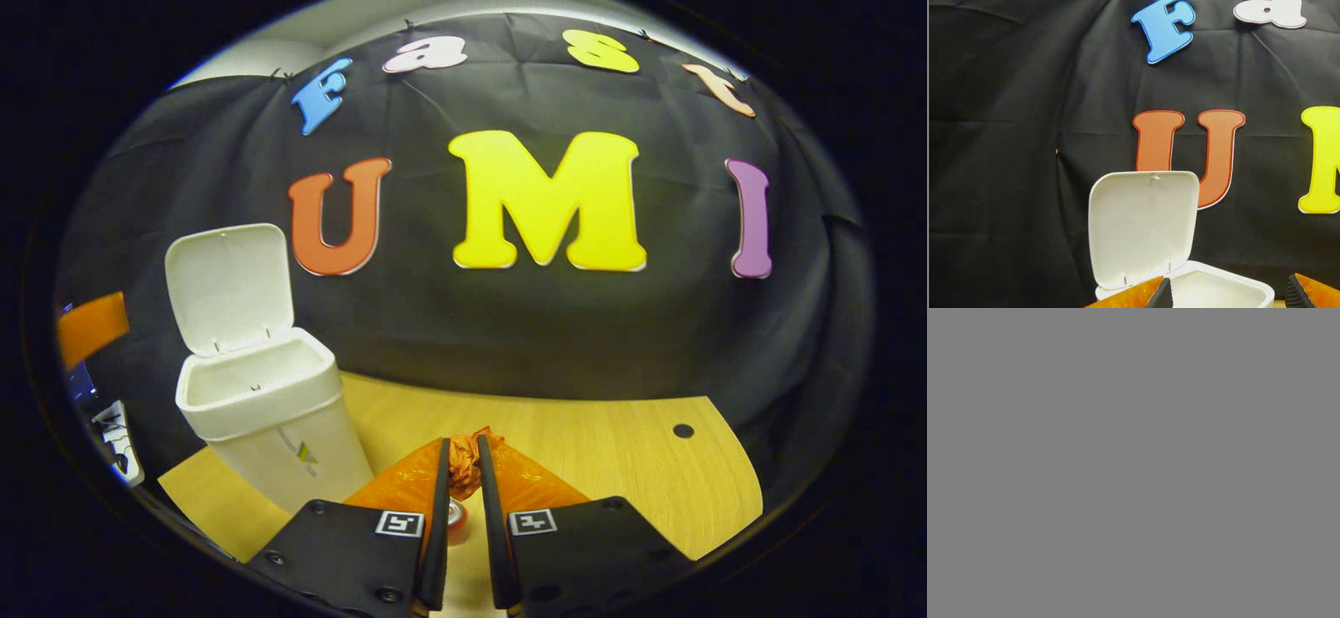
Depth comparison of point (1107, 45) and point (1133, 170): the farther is point (1107, 45).
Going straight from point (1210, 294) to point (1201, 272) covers 47 mm.
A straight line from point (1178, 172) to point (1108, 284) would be 196 mm long.
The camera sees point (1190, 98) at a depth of 635 mm.
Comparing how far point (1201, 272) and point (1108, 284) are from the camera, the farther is point (1201, 272).
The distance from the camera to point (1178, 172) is 337 mm.
